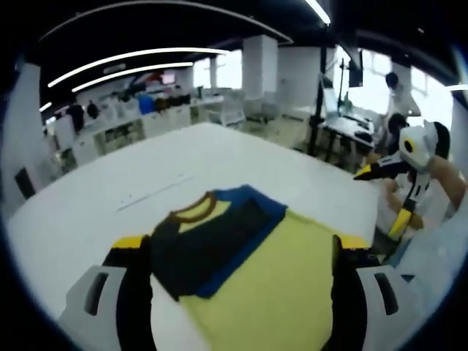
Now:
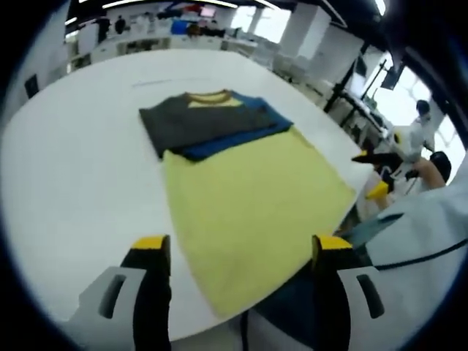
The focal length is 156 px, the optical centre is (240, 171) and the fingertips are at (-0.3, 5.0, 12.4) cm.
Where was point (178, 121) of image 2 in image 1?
[176, 258]
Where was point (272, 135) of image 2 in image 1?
[270, 233]
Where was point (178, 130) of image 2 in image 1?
[180, 270]
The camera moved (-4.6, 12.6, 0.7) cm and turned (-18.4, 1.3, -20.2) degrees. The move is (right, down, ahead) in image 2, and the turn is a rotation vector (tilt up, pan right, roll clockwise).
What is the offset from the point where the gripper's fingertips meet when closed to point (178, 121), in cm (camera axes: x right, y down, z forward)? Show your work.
In image 1: (176, 258)
Lens distortion: too large to triangulate
Depth: about 27.1 cm
Right of the camera: about -11.9 cm
Down from the camera: about -9.7 cm
From the fingertips = (right, down, depth) - fingertips = (-11.9, -9.7, 27.1) - (-0.3, 5.0, 12.4) = (-11.6, -14.7, 14.7) cm
Between the fingers? no
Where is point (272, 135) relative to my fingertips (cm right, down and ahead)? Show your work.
In image 1: (270, 233)
Lens distortion: too large to triangulate
Depth: about 34.3 cm
Right of the camera: about 7.4 cm
Down from the camera: about -8.1 cm
From the fingertips = (right, down, depth) - fingertips = (7.4, -8.1, 34.3) - (-0.3, 5.0, 12.4) = (7.7, -13.1, 21.9) cm
Between the fingers? no
